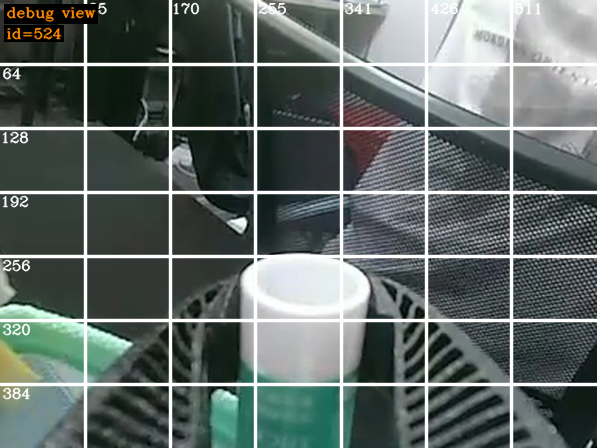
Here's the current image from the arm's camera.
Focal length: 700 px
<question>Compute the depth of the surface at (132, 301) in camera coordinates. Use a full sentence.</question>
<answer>From the look of it, the surface at (132, 301) is 47.9 cm from the camera.</answer>
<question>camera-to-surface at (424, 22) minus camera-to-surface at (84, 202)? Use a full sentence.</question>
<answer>The offset in depth of the surface at (424, 22) relative to the surface at (84, 202) is 172.6 cm.</answer>
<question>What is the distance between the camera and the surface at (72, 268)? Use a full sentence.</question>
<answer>The range from the camera to the surface at (72, 268) is 49.3 cm.</answer>
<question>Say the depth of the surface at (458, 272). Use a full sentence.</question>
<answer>The distance from the camera to the surface at (458, 272) is 62.9 cm.</answer>
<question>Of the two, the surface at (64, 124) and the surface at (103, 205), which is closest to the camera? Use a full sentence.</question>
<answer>For the surface at (64, 124) versus the surface at (103, 205), closer to the camera is the surface at (103, 205).</answer>
